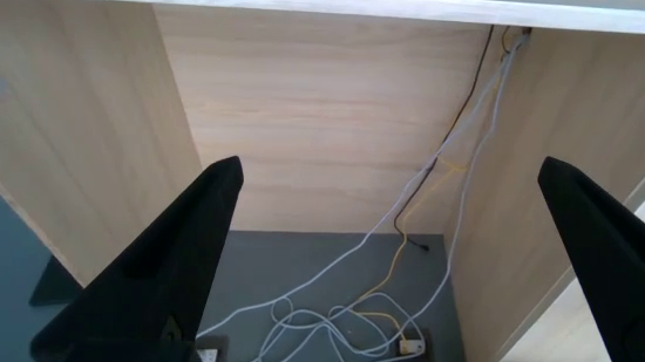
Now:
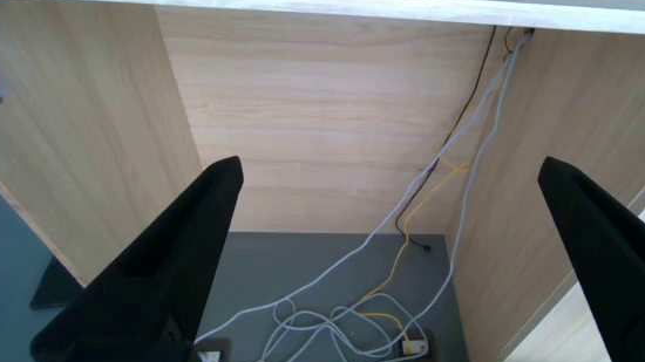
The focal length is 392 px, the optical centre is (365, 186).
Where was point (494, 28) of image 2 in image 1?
[491, 28]
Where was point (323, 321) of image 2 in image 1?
[320, 320]
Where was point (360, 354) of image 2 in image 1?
[357, 353]
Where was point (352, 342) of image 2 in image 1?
[349, 341]
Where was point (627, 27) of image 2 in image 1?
[614, 26]
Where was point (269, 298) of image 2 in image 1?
[267, 296]
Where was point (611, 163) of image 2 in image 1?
[606, 162]
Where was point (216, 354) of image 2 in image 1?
[213, 352]
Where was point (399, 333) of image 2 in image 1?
[396, 332]
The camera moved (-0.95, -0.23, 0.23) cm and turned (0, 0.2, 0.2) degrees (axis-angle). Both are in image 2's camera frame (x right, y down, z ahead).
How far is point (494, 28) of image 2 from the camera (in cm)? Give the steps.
Same point in image 1: (491, 28)
Lens distortion: small
Without the rotation = (491, 28) rotated by (0, -0.2, -0.2) degrees = (489, 28)
Shift in x = 489 - 494 = -5 px, too small to triangulate
Estimated depth ≈ 84.5 cm
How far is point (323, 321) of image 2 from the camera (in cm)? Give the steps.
Same point in image 1: (320, 320)
Lens distortion: small
Without the rotation = (320, 320) rotated by (0, -0.2, -0.2) degrees = (319, 320)
Shift in x = 319 - 323 = -4 px, too small to triangulate
Estimated depth ≈ 115.1 cm
